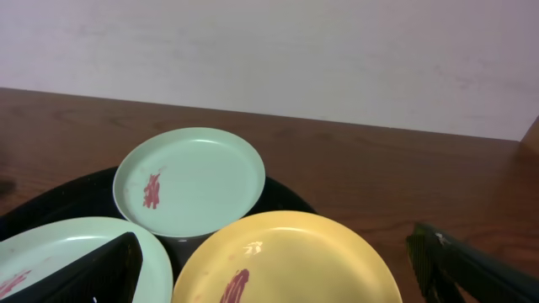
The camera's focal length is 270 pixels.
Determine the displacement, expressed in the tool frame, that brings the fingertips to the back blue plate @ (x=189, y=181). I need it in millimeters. You'd move 102 mm left, 114 mm down and 236 mm forward.
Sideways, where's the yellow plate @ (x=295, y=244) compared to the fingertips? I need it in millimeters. Just about 28 mm right.
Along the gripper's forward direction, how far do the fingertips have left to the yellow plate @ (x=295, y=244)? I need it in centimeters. 14.6 cm forward.
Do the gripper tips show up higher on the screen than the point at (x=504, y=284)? Yes.
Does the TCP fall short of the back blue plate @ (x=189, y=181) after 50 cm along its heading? No.
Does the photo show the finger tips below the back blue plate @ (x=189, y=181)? Yes.
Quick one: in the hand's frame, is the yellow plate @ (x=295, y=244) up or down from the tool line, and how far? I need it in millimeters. The up/down move of the end effector in its own frame that lines it up with the yellow plate @ (x=295, y=244) is 136 mm down.
